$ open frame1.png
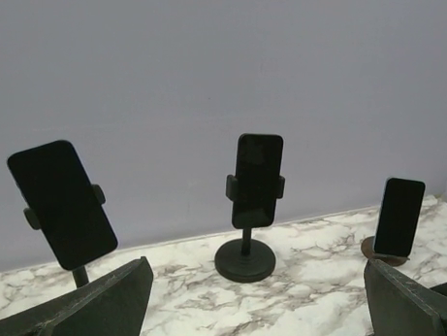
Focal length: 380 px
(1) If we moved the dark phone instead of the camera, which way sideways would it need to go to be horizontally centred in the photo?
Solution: Left
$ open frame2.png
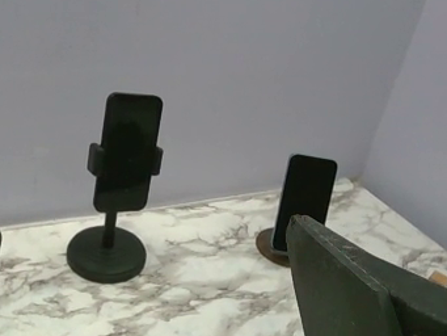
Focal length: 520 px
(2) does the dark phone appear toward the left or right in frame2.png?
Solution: Left
